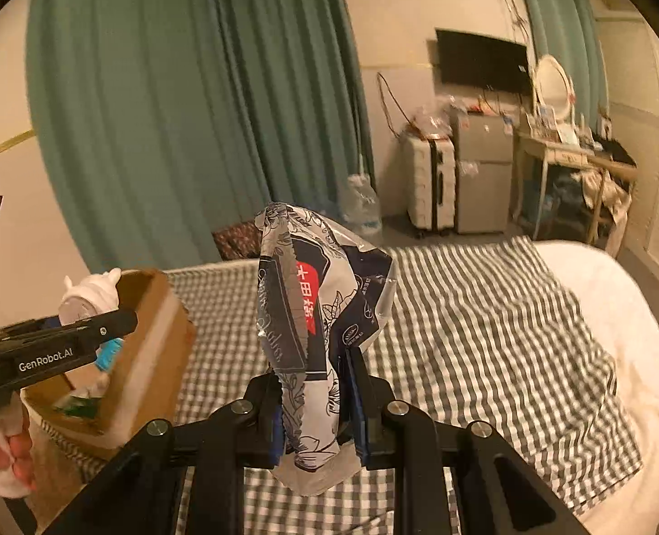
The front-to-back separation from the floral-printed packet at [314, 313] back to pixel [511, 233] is 154.6 cm.
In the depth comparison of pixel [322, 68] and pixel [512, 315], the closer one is pixel [512, 315].
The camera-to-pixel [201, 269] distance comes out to 60.0 cm.
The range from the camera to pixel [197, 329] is 45.9 cm.
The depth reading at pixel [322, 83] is 163.5 cm.
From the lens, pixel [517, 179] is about 163.5 cm away.
